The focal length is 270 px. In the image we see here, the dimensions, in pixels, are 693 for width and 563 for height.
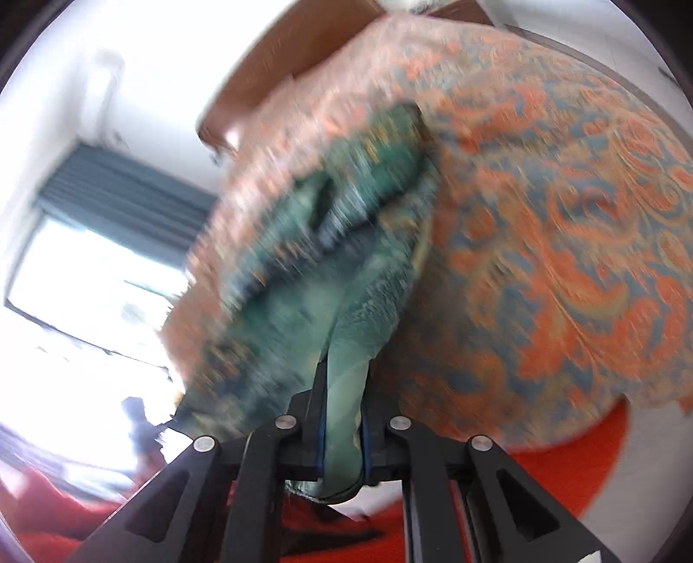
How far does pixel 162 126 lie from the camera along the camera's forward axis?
1614mm

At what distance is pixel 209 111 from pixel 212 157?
53.9 cm

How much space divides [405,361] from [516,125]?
0.318 metres

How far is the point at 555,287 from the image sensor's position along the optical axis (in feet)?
0.517

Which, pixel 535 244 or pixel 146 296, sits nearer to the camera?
pixel 535 244

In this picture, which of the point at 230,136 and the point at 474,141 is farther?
the point at 230,136

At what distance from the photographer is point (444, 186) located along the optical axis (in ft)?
0.884

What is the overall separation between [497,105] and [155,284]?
285.6 centimetres

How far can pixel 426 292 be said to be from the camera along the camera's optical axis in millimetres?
243

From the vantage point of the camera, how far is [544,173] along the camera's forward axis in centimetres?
19.5

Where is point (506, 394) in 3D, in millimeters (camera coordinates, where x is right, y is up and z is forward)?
(121, -69, 159)

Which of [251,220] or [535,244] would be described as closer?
[535,244]

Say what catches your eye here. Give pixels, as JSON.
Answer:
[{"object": "red carpet", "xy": [563, 468]}]

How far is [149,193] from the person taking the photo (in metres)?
1.934

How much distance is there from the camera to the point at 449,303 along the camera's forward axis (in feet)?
0.728

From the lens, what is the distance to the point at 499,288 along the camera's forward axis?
19.2 cm

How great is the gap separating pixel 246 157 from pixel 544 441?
1859 millimetres

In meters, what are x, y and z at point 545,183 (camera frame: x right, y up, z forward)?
(0.210, 0.120, 0.192)
